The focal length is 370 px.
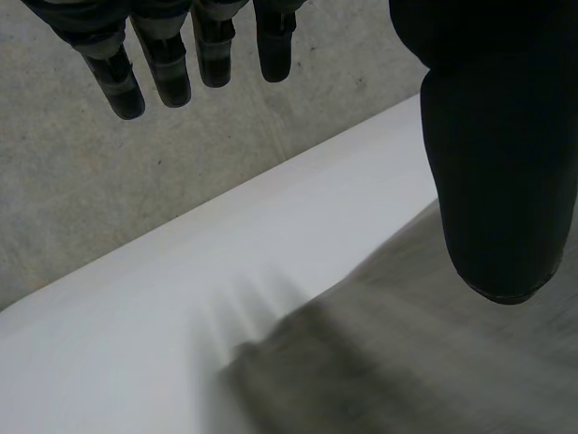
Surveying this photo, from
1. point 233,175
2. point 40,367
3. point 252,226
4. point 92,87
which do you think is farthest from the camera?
point 233,175

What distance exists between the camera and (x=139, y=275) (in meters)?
0.478

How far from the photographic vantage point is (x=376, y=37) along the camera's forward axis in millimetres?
732

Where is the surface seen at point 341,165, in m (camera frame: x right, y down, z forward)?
(0.078, -0.077, 0.550)

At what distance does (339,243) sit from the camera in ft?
1.120

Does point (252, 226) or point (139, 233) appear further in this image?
point (139, 233)

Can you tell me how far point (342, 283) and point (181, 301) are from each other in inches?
6.77

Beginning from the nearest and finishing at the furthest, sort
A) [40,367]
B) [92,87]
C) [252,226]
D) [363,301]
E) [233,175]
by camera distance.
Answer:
1. [363,301]
2. [40,367]
3. [252,226]
4. [92,87]
5. [233,175]

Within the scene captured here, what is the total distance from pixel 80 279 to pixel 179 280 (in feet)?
0.824

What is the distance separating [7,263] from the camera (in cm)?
58.9

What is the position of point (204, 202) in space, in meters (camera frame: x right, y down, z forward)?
(-0.156, -0.026, 0.682)

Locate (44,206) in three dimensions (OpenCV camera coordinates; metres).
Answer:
(-0.395, -0.017, 0.590)

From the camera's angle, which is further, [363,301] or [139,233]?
[139,233]

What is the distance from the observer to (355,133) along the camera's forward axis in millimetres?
695

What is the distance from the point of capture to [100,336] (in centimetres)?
36.4

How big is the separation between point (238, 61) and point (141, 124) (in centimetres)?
20.0

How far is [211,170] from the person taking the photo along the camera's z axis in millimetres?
674

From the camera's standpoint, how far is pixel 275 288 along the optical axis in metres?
0.316

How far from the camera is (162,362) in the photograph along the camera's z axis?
0.931 ft

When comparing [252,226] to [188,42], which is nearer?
[252,226]

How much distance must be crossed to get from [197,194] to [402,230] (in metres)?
0.449

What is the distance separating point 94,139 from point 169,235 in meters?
0.201

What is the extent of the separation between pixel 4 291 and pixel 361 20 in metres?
0.796
